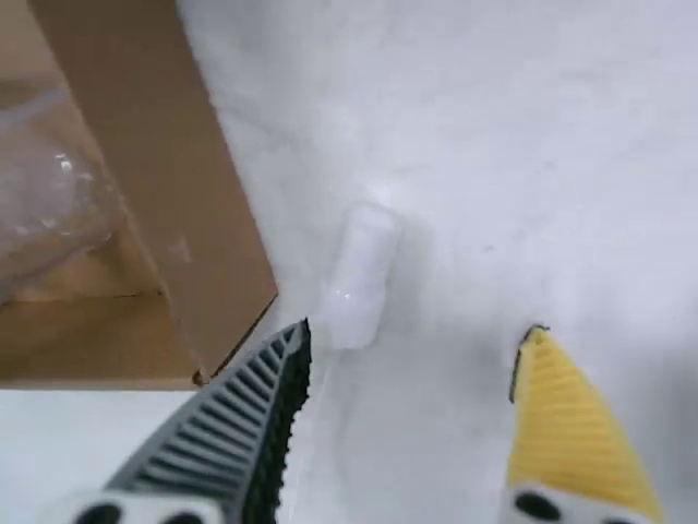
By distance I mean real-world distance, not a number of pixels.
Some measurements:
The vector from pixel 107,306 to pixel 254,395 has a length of 0.120 metres.
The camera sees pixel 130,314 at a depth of 0.183 metres.
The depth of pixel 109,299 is 0.201 metres.
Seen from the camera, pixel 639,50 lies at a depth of 0.117 metres.
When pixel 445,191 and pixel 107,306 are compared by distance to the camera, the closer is pixel 445,191.
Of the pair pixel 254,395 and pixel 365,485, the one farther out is pixel 365,485.
